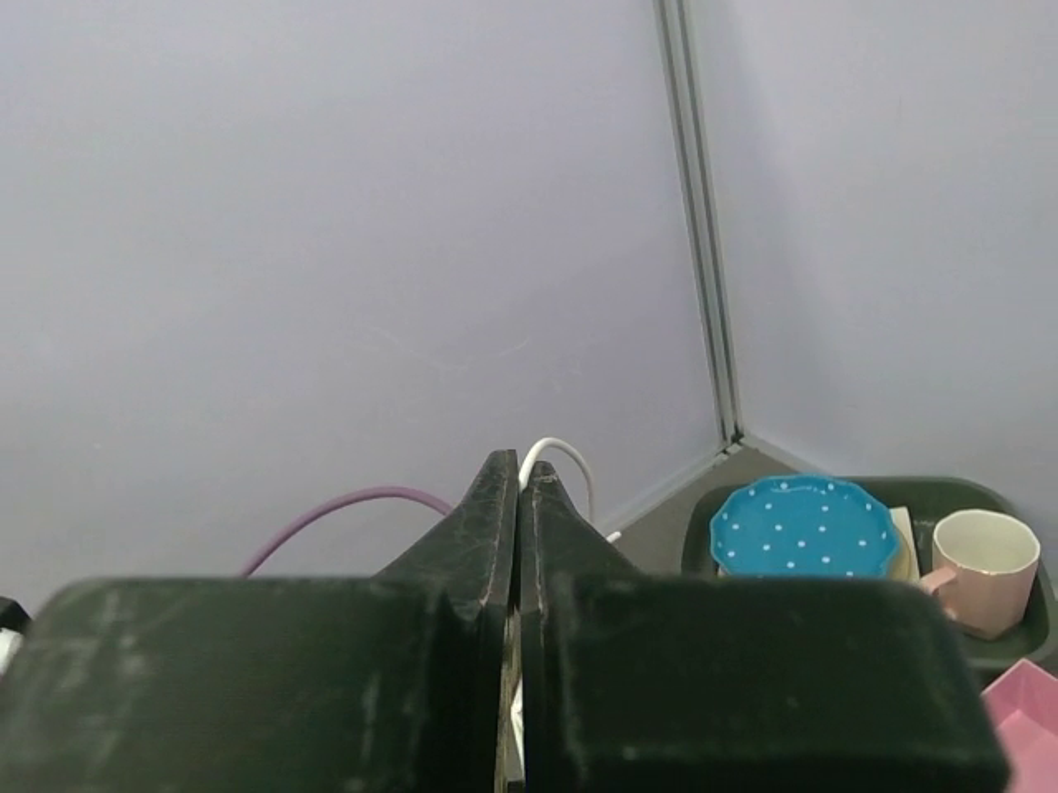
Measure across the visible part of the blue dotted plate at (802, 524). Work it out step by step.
Physical size ≈ 19.2 cm
Opposite edges: (711, 525), (891, 525)
Size in pixels = 891 − 711 = 180 px
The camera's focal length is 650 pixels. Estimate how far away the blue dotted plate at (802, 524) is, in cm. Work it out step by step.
Depth = focal length × physical size ÷ size in pixels = 650 × 19.2 ÷ 180 = 69.3 cm
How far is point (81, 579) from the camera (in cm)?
64.7
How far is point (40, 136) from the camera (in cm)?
51.9
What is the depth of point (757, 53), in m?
0.70
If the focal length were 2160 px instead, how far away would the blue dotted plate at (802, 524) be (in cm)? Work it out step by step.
Depth = focal length × physical size ÷ size in pixels = 2160 × 19.2 ÷ 180 = 230.4 cm
